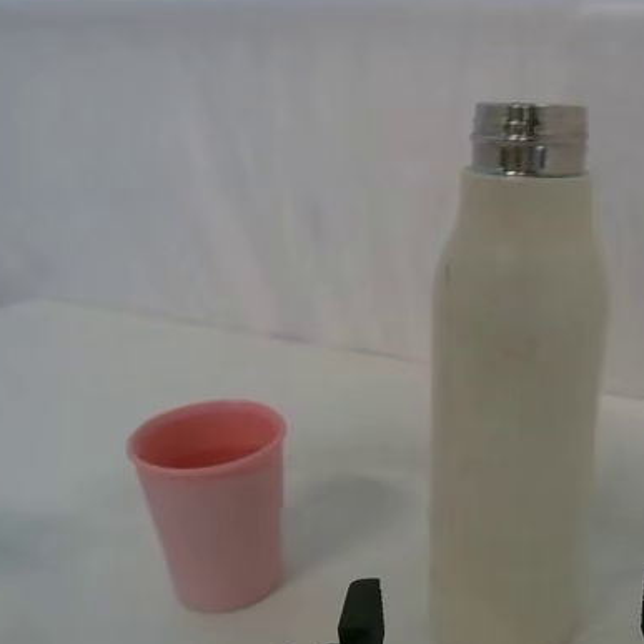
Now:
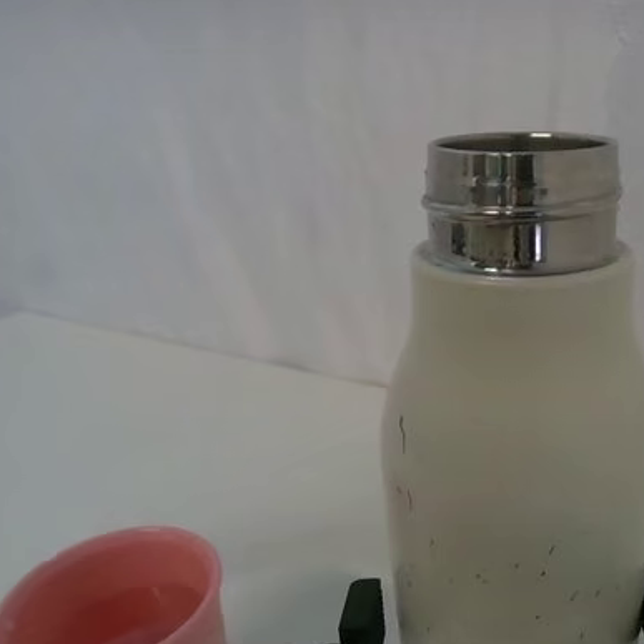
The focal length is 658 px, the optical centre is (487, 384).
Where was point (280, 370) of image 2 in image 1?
[280, 342]
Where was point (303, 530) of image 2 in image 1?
[317, 448]
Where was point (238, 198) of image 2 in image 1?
[252, 191]
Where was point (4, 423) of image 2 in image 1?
[41, 379]
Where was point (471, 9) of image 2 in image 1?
[455, 40]
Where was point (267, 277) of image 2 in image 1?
[273, 259]
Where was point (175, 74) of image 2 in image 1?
[202, 85]
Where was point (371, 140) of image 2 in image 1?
[370, 142]
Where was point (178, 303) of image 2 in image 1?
[189, 285]
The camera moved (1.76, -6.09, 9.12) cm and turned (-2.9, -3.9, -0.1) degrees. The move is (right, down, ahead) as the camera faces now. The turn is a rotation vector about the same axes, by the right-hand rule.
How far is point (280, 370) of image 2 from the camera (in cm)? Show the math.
Match in image 1: (280, 342)
Lens distortion: small
Without the rotation = (280, 342) rotated by (2.9, 3.9, 0.1) degrees = (328, 309)
Disparity in y = 309 - 370 = -61 px
Pixels from centre = 309 - 384 = -75 px
Depth = (focal length * move down - pixels from centre * move ahead) / disparity = (658 * (-6.09) - (-75) * 9.12) / (-61) = (-4007.22 - (-684)) / (-61) = -3323.22 / (-61) = 54.5 cm
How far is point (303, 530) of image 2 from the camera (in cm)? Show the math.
Match in image 1: (317, 448)
Lens distortion: small
Without the rotation = (317, 448) rotated by (2.9, 3.9, 0.1) degrees = (364, 414)
Disparity in y = 414 - 530 = -116 px
Pixels from centre = 414 - 384 = 30 px
Depth = (focal length * move down - pixels from centre * move ahead) / disparity = (658 * (-6.09) - 30 * 9.12) / (-116) = (-4007.22 - 273.6) / (-116) = -4280.82 / (-116) = 36.9 cm
